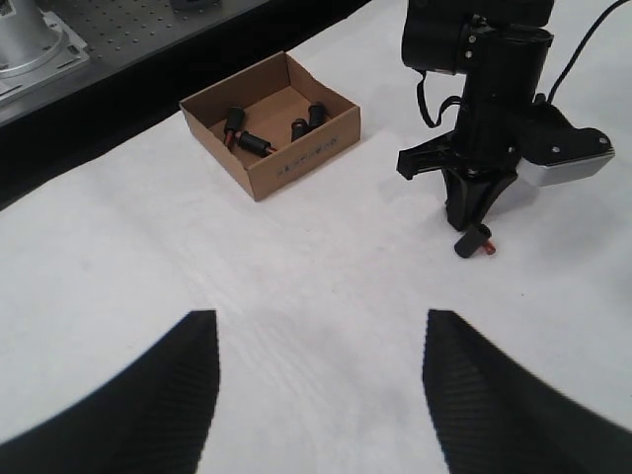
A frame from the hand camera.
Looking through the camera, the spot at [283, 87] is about 64.2 centimeters away.
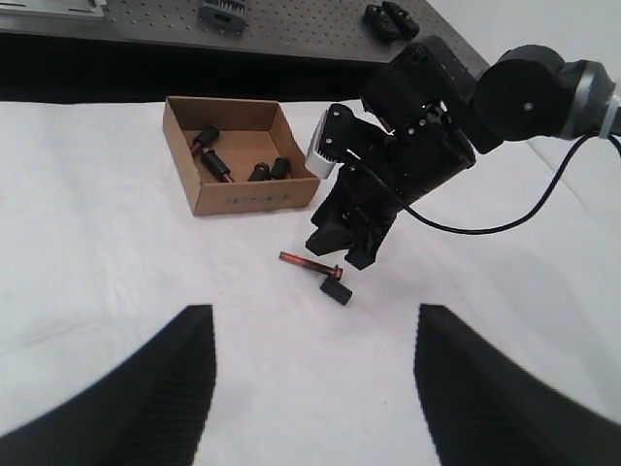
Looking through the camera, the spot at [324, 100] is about 83.4 centimeters away.
